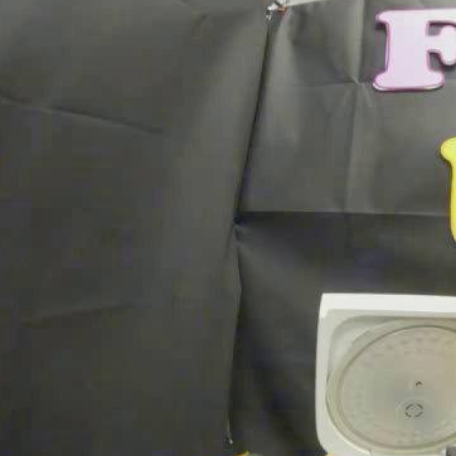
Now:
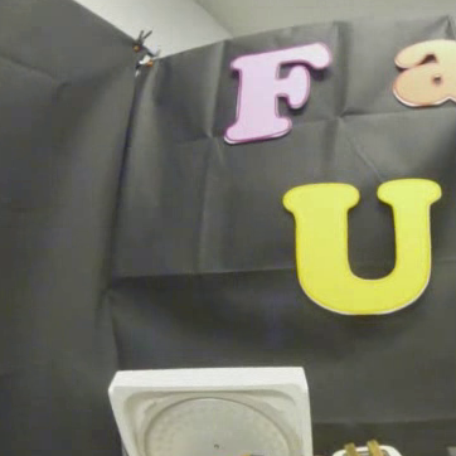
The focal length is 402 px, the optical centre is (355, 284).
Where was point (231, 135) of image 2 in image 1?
[380, 82]
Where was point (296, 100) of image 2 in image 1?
[448, 57]
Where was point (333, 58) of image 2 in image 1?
out of view
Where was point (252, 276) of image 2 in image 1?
[401, 220]
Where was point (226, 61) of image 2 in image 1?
[369, 13]
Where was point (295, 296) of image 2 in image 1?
[443, 244]
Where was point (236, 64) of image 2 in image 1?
[382, 17]
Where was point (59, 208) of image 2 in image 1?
[194, 135]
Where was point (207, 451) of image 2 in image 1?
[404, 387]
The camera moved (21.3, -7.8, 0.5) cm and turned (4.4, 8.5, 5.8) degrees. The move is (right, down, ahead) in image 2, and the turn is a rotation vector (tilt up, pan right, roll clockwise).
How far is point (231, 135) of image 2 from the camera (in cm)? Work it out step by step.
In image 1: (380, 82)
Lens distortion: too large to triangulate
Depth ≈ 104.0 cm
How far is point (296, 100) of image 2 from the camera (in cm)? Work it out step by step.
In image 1: (448, 57)
Lens distortion: too large to triangulate
Depth ≈ 101.4 cm
